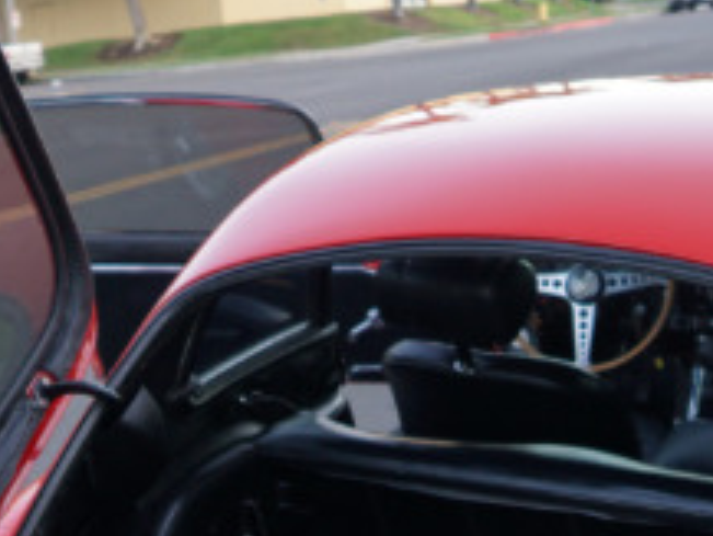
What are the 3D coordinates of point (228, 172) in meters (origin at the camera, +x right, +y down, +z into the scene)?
(-0.42, -0.31, 4.60)

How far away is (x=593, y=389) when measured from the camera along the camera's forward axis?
2.83 metres

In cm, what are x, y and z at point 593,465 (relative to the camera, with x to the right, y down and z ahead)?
(41, 35, 252)

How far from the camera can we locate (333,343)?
335 centimetres

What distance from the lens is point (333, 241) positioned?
7.51 ft

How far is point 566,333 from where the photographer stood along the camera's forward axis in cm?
404

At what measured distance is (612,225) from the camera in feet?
6.96

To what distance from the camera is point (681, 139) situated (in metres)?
2.36

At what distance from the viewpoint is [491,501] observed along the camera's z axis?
2574mm

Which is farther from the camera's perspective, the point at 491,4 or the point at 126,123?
the point at 491,4

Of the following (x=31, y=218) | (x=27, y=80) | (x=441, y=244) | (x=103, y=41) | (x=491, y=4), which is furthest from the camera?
(x=491, y=4)

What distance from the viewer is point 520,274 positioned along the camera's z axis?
2.76 meters

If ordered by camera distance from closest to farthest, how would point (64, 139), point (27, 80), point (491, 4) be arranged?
point (64, 139) → point (27, 80) → point (491, 4)

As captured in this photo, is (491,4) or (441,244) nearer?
(441,244)

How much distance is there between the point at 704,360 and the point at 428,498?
52.6 inches

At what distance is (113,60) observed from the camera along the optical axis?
38.4 meters

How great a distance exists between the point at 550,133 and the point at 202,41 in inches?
1456

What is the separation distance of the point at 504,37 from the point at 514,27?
17.1 feet

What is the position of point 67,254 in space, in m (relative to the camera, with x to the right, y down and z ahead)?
(-0.55, -0.03, 2.62)

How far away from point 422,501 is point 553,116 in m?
0.80

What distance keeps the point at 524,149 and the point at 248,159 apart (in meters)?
2.28

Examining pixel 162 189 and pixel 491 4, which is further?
pixel 491 4

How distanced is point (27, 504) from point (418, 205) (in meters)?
0.80
